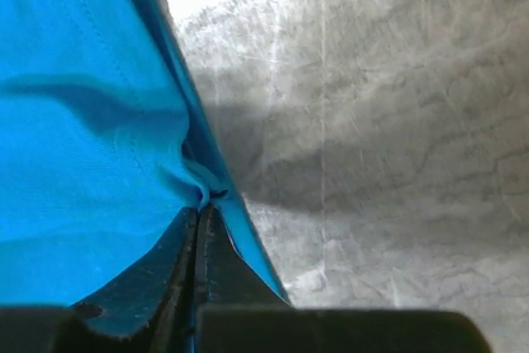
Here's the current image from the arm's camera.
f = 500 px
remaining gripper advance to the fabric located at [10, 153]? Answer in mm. 40
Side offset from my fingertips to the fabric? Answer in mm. left by 73
